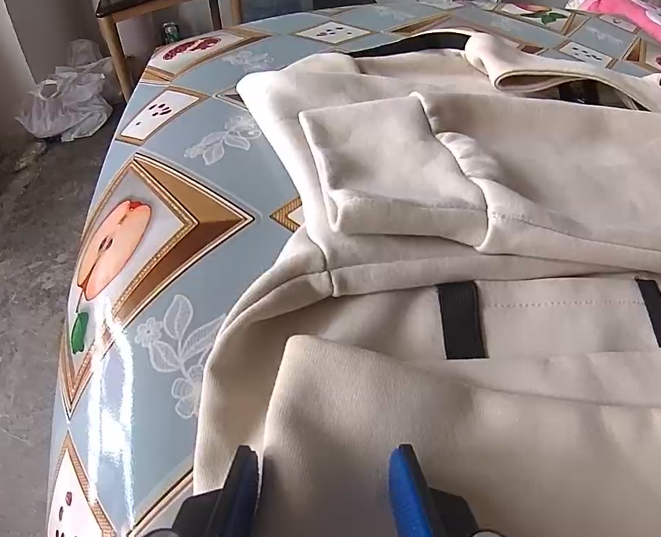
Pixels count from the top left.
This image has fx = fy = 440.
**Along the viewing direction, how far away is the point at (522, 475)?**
11.6 centimetres.

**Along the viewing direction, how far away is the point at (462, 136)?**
22.0 centimetres.

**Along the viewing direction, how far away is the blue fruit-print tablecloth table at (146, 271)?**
19.9 centimetres.

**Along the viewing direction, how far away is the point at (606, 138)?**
25.5 centimetres.

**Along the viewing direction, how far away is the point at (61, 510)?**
14.6 centimetres.

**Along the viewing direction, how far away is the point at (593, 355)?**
14.8 centimetres.

